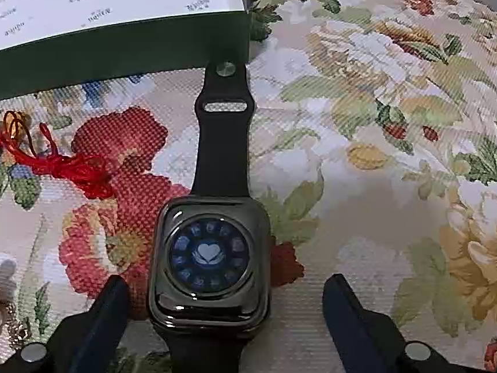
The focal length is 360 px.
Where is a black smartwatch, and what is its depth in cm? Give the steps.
Pixel: (210, 264)
Endpoints: (150, 316), (266, 316)
Size in pixels = 266 - 150 = 116 px
Physical size: about 3.6 cm
Distance from the camera = focal length * physical size / size in pixels = 360 * 3.6 / 116 = 11.2 cm
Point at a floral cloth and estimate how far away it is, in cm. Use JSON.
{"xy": [422, 162], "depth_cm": 15.5}
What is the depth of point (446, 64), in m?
0.20
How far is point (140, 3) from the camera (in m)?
0.23
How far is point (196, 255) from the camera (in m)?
0.11
